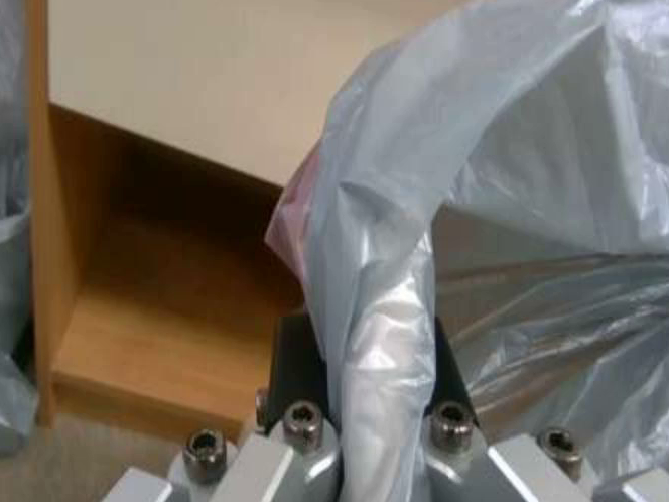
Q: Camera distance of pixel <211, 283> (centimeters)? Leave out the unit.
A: 56.3
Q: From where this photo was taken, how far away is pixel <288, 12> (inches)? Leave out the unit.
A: 11.3
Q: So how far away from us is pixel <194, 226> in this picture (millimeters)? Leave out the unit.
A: 612
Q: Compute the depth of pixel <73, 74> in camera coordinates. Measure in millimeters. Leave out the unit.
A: 298
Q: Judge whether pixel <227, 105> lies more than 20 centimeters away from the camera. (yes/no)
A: yes
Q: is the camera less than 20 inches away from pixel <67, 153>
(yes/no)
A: yes
